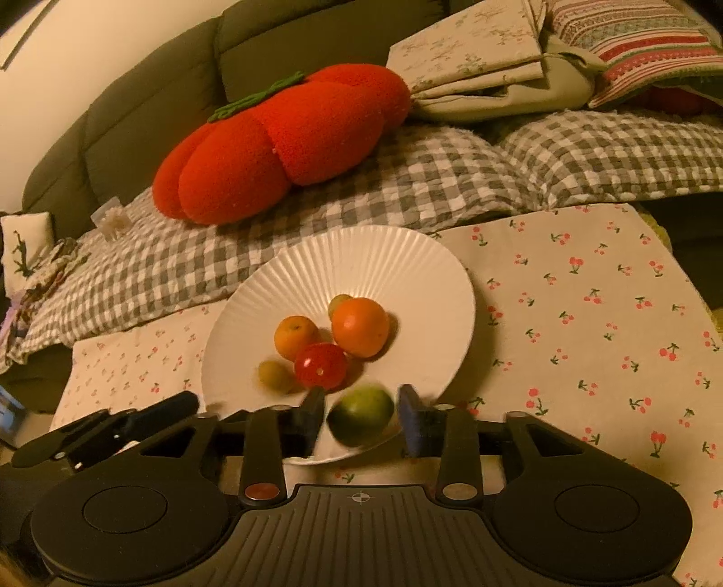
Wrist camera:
**Using depth, how far is the spot at (471, 328) from the spot at (138, 240)?
(A) 82.0 cm
(B) 49.1 cm
(C) 137.2 cm**
(B) 49.1 cm

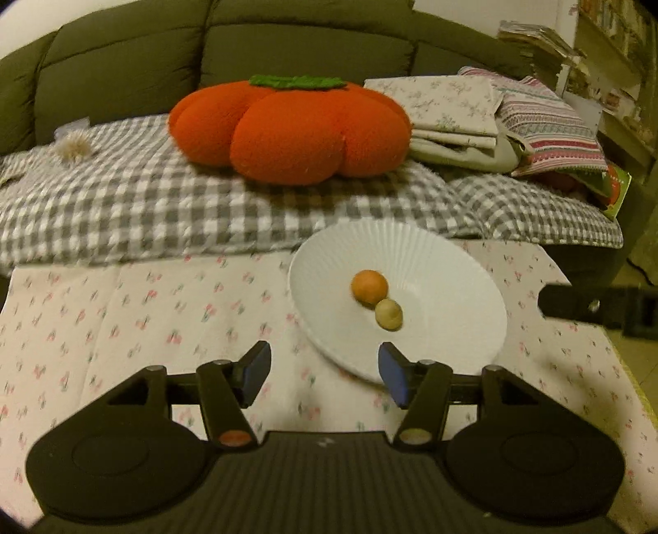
**Using depth, how far is the spot at (76, 243) from the spot at (535, 374)?
(A) 53.9 cm
(B) 37.4 cm**
(A) 53.9 cm

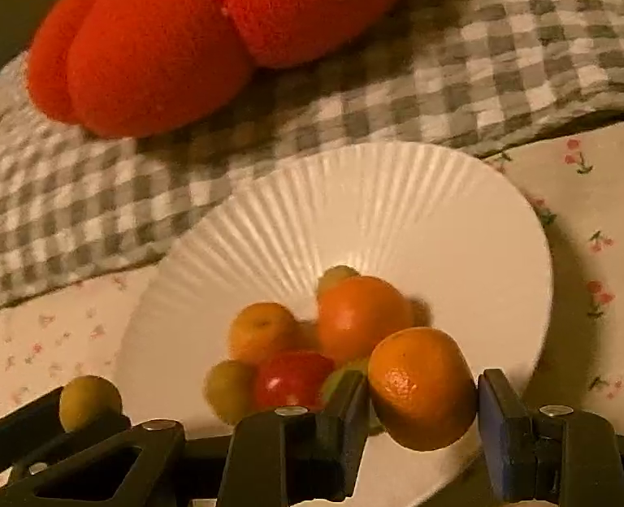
**Using depth, how far is the spot at (45, 83) from the spot at (190, 299)?
(A) 37.0 cm
(B) 20.9 cm**
(B) 20.9 cm

